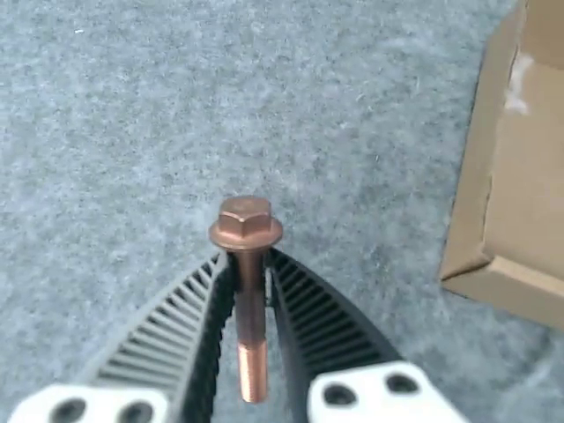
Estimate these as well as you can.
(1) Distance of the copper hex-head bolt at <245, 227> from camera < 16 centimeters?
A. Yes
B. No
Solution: A.
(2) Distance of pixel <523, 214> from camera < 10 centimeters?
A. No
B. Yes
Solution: A.
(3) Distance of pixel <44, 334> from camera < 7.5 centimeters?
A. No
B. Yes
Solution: A.
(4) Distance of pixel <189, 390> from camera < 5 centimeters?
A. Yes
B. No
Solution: B.
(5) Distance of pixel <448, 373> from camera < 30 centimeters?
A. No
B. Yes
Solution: B.
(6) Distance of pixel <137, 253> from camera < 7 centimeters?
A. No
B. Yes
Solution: A.
